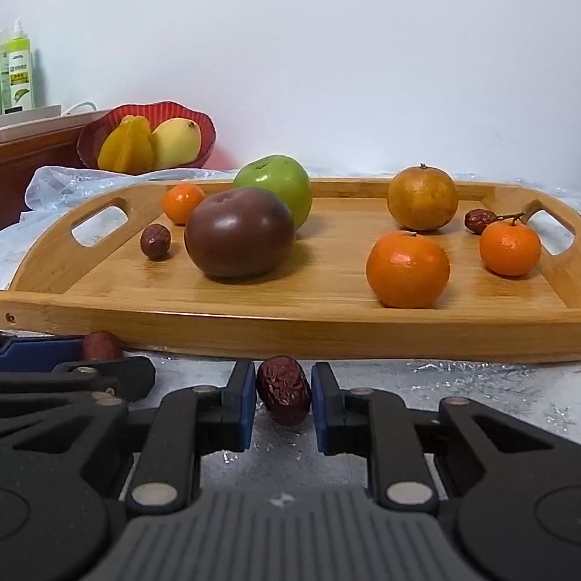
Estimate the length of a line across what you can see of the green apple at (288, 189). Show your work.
Physical span ~ 5.4 cm
Edges: (250, 163), (311, 205)
Span in pixels = sqrt((311 - 250)**2 + (205 - 163)**2) = 74 px
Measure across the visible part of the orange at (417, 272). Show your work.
Physical span ~ 4.3 cm
Edges: (366, 264), (448, 277)
Span in pixels = sqrt((448 - 366)**2 + (277 - 264)**2) = 83 px
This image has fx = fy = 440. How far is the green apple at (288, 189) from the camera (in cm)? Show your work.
Depth = focal length * physical span / span in pixels = 440 * 5.4 / 74 = 32.1 cm
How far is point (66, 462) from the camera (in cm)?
6.1
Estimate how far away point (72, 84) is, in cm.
78.3
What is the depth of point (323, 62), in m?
0.686
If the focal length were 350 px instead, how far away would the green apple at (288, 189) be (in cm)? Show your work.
Depth = focal length * physical span / span in pixels = 350 * 5.4 / 74 = 25.5 cm
